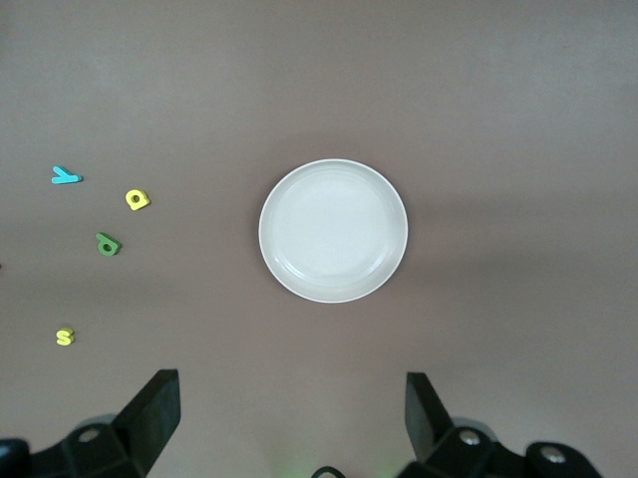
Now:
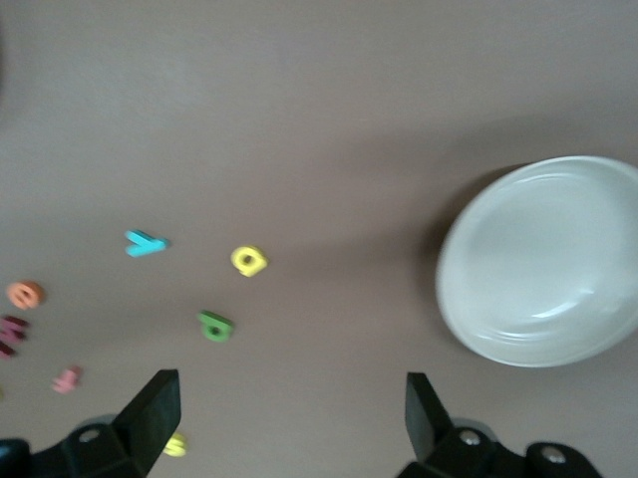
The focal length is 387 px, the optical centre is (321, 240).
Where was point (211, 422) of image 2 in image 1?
[96, 321]
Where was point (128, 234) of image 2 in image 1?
[54, 168]
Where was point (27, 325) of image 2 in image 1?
out of view
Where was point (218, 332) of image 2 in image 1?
[109, 249]
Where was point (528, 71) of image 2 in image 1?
[325, 104]
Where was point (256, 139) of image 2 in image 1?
[150, 118]
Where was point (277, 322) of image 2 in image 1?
[152, 247]
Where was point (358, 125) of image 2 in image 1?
[217, 120]
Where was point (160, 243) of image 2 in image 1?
[76, 178]
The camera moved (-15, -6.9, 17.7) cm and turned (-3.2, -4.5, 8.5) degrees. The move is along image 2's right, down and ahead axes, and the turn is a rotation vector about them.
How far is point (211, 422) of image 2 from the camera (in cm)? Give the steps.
Match in image 1: (96, 321)
Lens distortion: small
Without the rotation = (96, 321) rotated by (3.2, 4.5, -8.5) degrees = (149, 324)
Disparity in y = 324 − 422 = -98 px
Pixels from centre = 324 − 240 = 84 px
Depth = (focal length × move down − pixels from centre × move ahead) ÷ disparity = (387 × (-6.9) − 84 × 17.7) ÷ (-98) = (-2670.3 − 1486.8) ÷ (-98) = -4157.1 ÷ (-98) = 42.4 cm
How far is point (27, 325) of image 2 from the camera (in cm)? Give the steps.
Match in image 1: out of view, so can't triangulate
Depth ≈ 38.5 cm
